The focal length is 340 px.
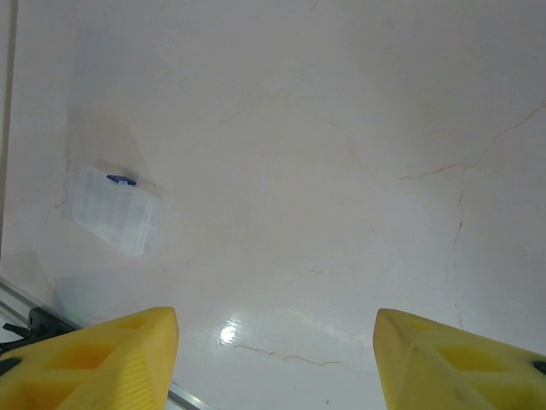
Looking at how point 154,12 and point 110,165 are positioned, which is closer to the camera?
point 154,12

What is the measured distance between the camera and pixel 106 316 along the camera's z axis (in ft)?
1.273

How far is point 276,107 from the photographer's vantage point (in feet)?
0.869

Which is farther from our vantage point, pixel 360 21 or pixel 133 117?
pixel 133 117

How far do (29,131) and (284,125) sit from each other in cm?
45.7

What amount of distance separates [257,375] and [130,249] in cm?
17.9

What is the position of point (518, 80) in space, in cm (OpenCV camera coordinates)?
(13.4, -6.8, 18.1)

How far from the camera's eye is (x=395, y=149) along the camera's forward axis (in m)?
0.215

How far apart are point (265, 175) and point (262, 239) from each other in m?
0.051

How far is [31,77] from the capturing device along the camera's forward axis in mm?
506

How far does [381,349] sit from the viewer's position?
89 millimetres

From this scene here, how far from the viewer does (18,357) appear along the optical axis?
0.215 ft

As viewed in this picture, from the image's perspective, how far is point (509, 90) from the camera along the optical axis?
183 millimetres

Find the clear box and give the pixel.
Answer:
(116,210)

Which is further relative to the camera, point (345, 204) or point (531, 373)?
point (345, 204)

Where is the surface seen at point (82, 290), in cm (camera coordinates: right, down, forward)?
(-23.7, 10.7, 41.7)

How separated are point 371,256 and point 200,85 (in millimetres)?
216

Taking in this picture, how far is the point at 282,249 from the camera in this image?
0.852 ft
